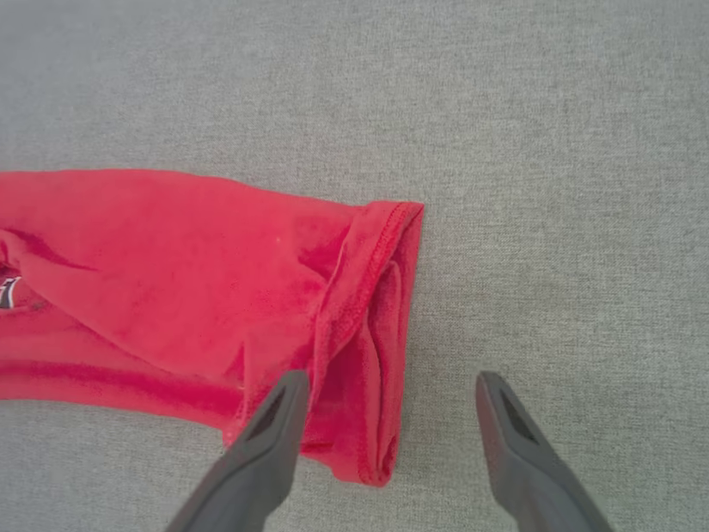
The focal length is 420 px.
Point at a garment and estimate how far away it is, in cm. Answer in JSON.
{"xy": [125, 289], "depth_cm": 20.4}
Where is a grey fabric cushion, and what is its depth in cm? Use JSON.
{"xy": [664, 155], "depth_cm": 17.9}
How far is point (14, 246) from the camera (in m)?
0.223
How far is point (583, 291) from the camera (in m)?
0.173
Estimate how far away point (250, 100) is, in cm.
23.1
